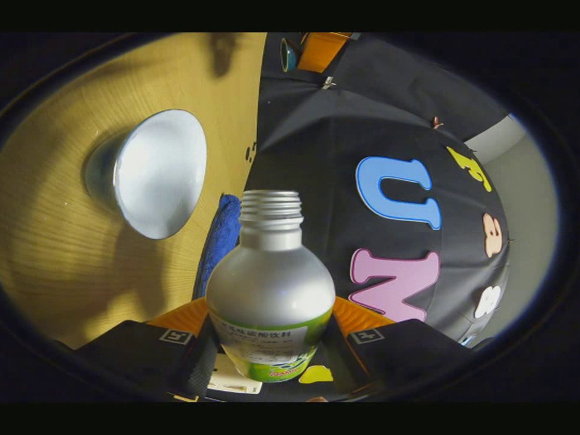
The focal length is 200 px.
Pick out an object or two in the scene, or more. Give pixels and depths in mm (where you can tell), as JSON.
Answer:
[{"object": "towel", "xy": [221, 236], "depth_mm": 348}, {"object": "bottle", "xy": [271, 284], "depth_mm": 75}, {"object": "teacup", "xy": [157, 172]}, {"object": "lid", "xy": [287, 54]}]

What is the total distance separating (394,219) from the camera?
535 mm

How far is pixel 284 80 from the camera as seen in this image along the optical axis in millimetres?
454

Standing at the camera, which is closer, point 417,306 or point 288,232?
point 288,232

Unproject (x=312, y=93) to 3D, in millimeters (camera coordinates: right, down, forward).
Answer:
(78, -430, 470)

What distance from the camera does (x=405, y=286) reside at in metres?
0.460

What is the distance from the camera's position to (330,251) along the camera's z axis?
52.0cm

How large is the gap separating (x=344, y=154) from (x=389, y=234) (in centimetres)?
32.9

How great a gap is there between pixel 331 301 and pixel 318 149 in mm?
619

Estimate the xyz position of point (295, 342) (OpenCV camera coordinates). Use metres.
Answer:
(0.004, 0.071, 0.077)

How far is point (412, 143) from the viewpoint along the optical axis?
616 mm

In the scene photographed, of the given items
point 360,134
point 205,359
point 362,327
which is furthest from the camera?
point 360,134

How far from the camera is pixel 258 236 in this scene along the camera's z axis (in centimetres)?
8.4

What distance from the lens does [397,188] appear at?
55.6cm

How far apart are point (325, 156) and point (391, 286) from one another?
50.2 centimetres

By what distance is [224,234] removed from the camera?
0.356 m

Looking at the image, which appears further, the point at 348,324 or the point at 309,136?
the point at 309,136

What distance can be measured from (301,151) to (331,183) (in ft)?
0.556
